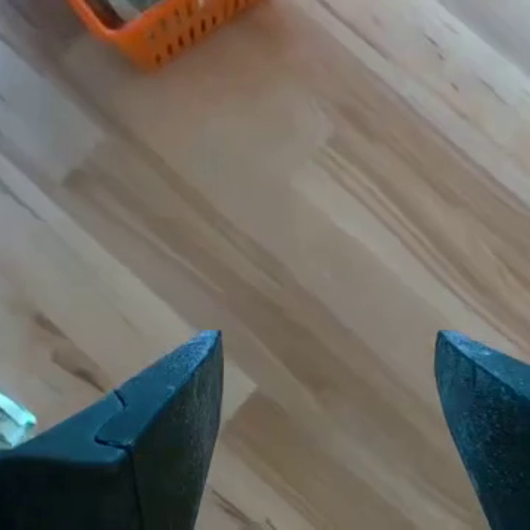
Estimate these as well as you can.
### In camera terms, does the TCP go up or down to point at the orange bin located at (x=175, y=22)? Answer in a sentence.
The answer is up.

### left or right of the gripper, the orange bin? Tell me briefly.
Left!

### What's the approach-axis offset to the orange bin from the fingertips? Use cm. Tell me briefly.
About 14.6 cm.

